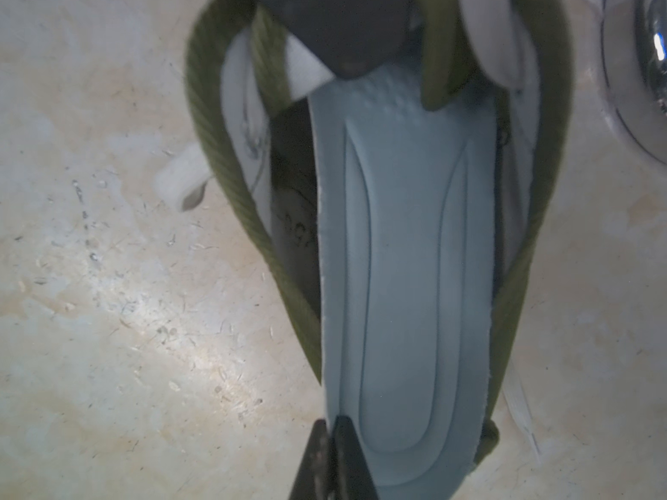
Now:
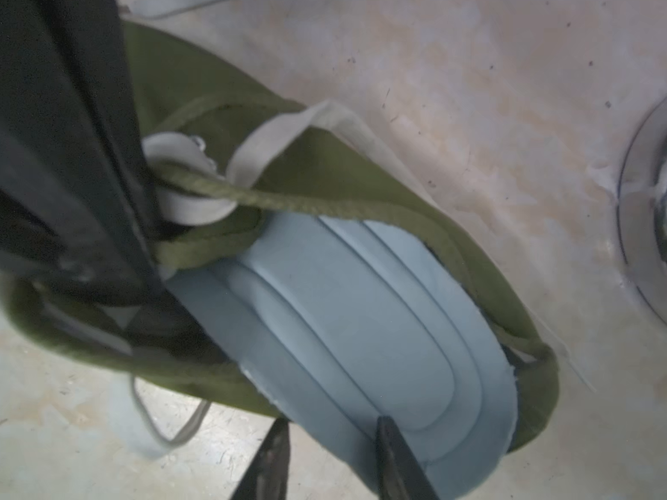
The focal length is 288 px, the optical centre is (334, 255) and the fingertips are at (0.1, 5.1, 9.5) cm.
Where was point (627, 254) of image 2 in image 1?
[608, 76]
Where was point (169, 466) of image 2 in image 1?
[167, 341]
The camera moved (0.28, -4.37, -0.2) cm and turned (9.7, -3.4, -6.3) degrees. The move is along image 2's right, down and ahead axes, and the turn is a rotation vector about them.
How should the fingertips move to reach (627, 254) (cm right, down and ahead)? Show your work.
In image 1: (608, 76)
Lens distortion: small, but non-square pixels can throw off triangulation
Estimated depth ~ 15.4 cm
Right of the camera = (x - centre x) * depth / focal length = (627 - 334) * 15.4 / 288 = 15.7 cm
Down from the camera = (y - centre y) * depth / focal length = (254 - 255) * 15.4 / 288 = -0.1 cm
From the fingertips = (right, down, depth) - fingertips = (15.7, -0.1, 15.4) - (0.1, 5.1, 9.5) = (15.6, -5.2, 5.9) cm
If I closed now, would that point be between the fingertips? no
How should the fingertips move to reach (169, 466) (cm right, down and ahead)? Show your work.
In image 1: (167, 341)
Lens distortion: small, but non-square pixels can throw off triangulation
Estimated depth ~ 14.5 cm
Right of the camera ~ -8.3 cm
Down from the camera ~ 9.9 cm
From the fingertips = (right, down, depth) - fingertips = (-8.3, 9.9, 14.5) - (0.1, 5.1, 9.5) = (-8.4, 4.8, 5.0) cm
If I closed now, would that point be between the fingertips? no
